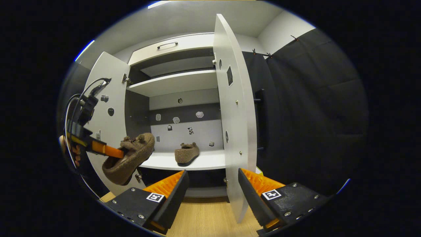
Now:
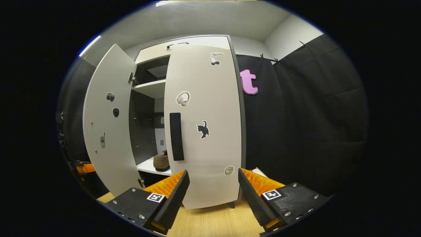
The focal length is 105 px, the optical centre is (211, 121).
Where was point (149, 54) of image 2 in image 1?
[142, 55]
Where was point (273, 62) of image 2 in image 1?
[265, 57]
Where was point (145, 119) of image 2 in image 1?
[141, 117]
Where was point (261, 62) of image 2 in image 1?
[254, 57]
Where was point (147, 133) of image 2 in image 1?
[143, 130]
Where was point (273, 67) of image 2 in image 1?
[266, 62]
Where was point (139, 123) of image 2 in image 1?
[135, 121]
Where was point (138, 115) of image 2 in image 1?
[133, 113]
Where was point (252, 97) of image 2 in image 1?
hidden
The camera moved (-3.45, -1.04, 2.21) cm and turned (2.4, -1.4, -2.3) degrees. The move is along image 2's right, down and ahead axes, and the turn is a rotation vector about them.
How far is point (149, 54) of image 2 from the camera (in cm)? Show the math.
Match in image 1: (142, 55)
Lens distortion: too large to triangulate
Depth by eye ≈ 41.8 cm
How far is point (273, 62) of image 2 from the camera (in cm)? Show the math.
Match in image 1: (265, 57)
Lens distortion: too large to triangulate
Depth by eye ≈ 99.7 cm
